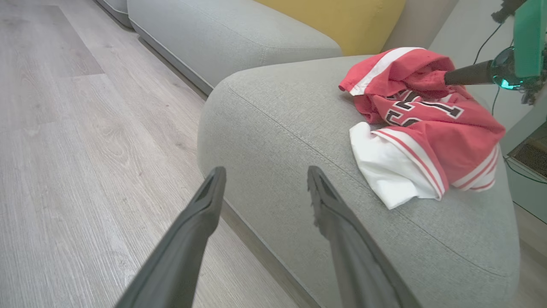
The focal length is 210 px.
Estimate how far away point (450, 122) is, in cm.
22.7
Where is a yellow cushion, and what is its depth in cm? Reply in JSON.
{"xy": [357, 22], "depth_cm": 91.2}
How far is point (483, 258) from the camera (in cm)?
22.8
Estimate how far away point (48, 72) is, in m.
0.81
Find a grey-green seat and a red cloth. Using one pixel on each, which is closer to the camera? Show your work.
Grey-green seat: at (280, 116), depth ~ 33.2 cm
Red cloth: at (445, 131), depth ~ 22.1 cm
Comparison: 22.1 < 33.2
Closer to the camera: red cloth
